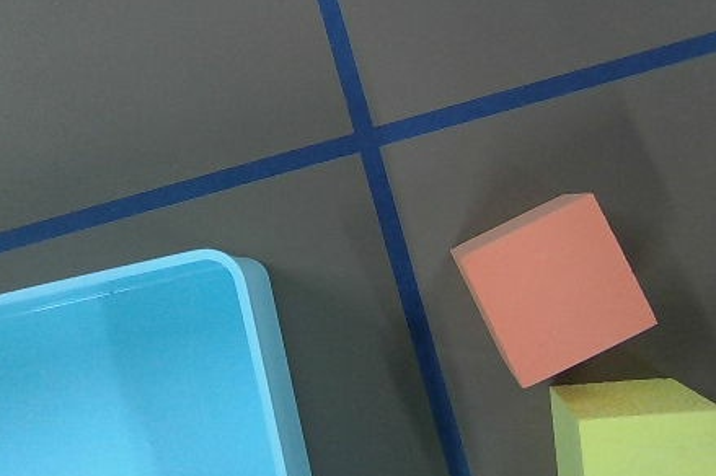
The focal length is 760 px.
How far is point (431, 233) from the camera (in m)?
0.38
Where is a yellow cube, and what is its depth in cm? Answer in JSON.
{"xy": [648, 465], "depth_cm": 30.7}
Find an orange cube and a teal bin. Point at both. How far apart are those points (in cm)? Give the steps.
Orange cube: pixel (552, 289), depth ≈ 31.3 cm
Teal bin: pixel (59, 421), depth ≈ 37.6 cm
Gap across the image ≈ 24.0 cm
Depth gap = 37.6 - 31.3 = 6.3 cm
Total distance = √(gap across the image² + depth gap²) = √(24.0² + 6.3²) = 24.8 cm
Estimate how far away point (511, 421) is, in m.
0.37
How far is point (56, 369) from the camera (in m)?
0.38
